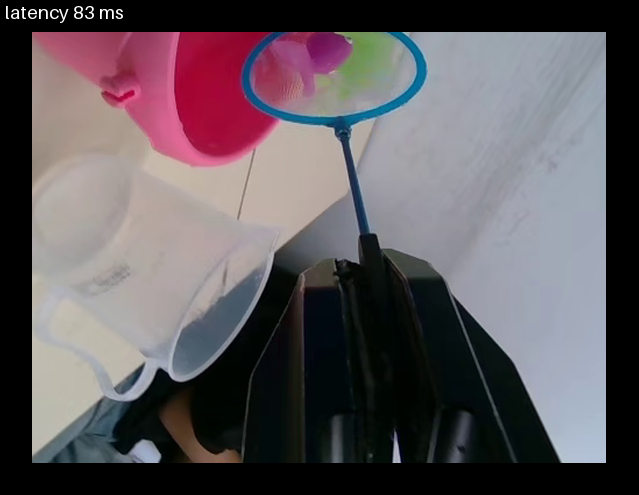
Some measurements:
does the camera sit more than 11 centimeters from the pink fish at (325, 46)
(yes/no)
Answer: Yes
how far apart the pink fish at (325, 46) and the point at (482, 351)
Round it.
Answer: Measured in 3D, the distance from the pink fish at (325, 46) to the point at (482, 351) is 18 centimeters.
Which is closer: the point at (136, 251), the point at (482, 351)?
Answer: Between the point at (482, 351) and the point at (136, 251), the nearer to the camera turns out to be the point at (482, 351).
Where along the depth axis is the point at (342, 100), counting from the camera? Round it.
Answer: The point at (342, 100) appears at a camera distance of 20 centimeters.
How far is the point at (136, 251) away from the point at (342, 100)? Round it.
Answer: Taking depth into account, the point at (136, 251) and the point at (342, 100) are 14 centimeters apart.
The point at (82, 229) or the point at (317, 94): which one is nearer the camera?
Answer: From the camera's viewpoint, the closer of the point at (82, 229) and the point at (317, 94) is the point at (317, 94).
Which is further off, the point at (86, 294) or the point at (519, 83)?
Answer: Between the point at (519, 83) and the point at (86, 294), the one that lies farther from the camera is the point at (519, 83).
